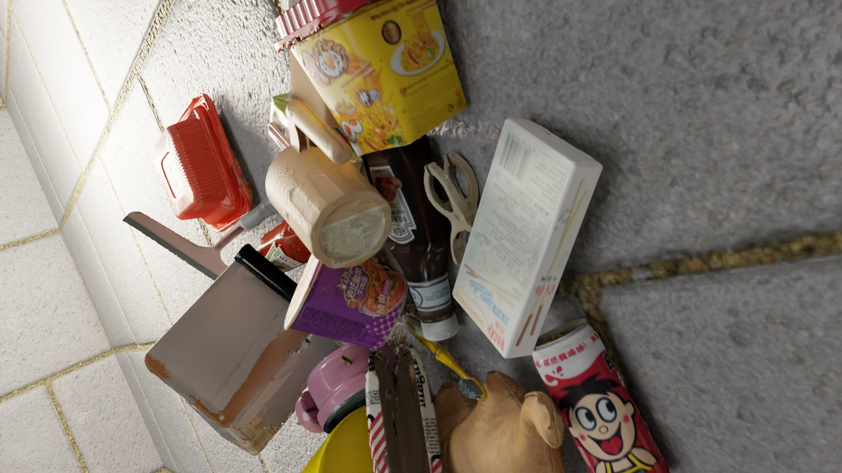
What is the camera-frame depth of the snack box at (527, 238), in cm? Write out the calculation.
Edges: (559, 136), (483, 333)
True size across the view ~ 15.4 cm
Size in the image = sqrt((559 - 483)**2 + (333 - 136)**2) = 211 px
Focal length ~ 600 px
Distance = focal length * true size / size in the image = 600 * 15.4 / 211 = 43.8 cm
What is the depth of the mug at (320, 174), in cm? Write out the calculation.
Edges: (285, 113), (386, 239)
True size across the view ~ 14.4 cm
Size in the image = sqrt((386 - 285)**2 + (239 - 113)**2) = 161 px
Distance = focal length * true size / size in the image = 600 * 14.4 / 161 = 53.7 cm
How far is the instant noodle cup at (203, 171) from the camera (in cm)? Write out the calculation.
Edges: (181, 116), (229, 227)
True size across the view ~ 17.8 cm
Size in the image = sqrt((229 - 181)**2 + (227 - 116)**2) = 121 px
Distance = focal length * true size / size in the image = 600 * 17.8 / 121 = 88.3 cm
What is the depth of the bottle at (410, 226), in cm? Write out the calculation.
Edges: (396, 148), (443, 340)
True size across the view ~ 18.6 cm
Size in the image = sqrt((443 - 396)**2 + (340 - 148)**2) = 198 px
Distance = focal length * true size / size in the image = 600 * 18.6 / 198 = 56.4 cm
